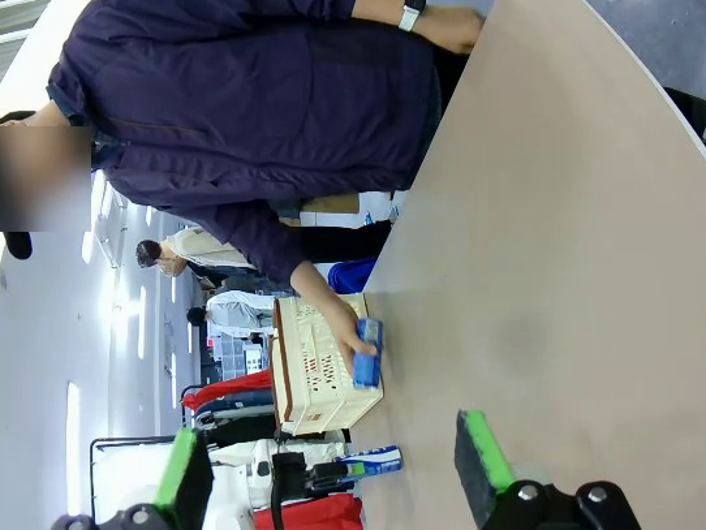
**Question:** Give the 3D distance separating pixel 232,439 and pixel 46,438. A rough figure will do.
**Answer:** 1.7m

**Question:** Along the viewing direction, how far away is pixel 186,129? A rough figure will do.
**Answer:** 0.7m

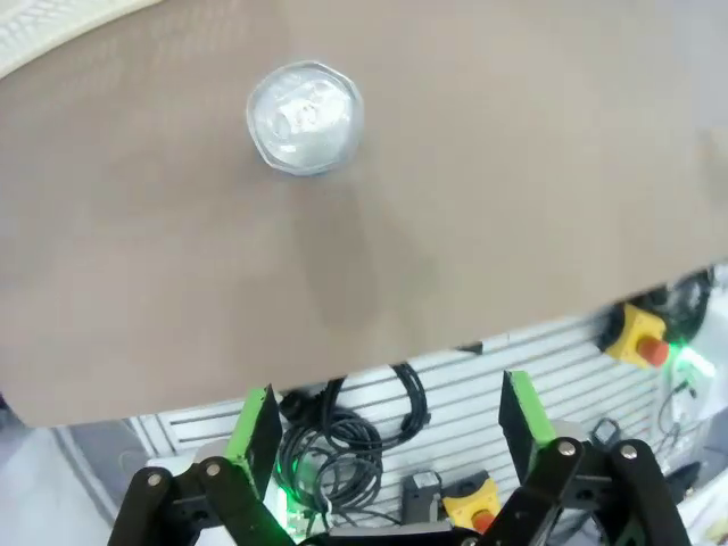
**Question:** Give the 3D distance separating pixel 360,382 and pixel 598,435. A rough figure will do.
**Answer:** 0.4m

**Question:** Along the viewing direction, how far away is pixel 411,241? A rough figure will do.
**Answer:** 0.3m

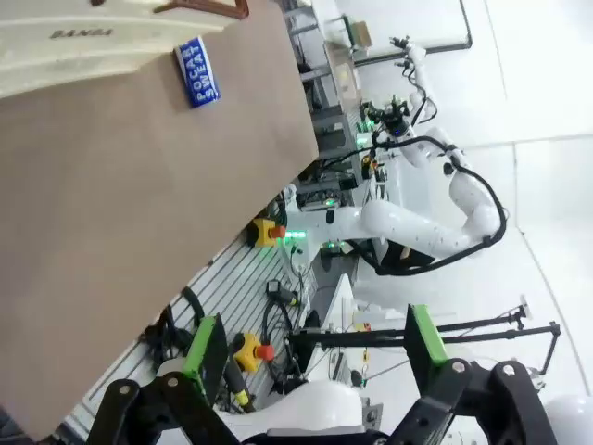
**Question:** Give the 3D distance separating pixel 525,247 and pixel 355,128. A rough figure will do.
**Answer:** 2.9m

**Question:** Along the viewing direction, how far away is pixel 283,384? A rough figure will do.
**Answer:** 1.0m

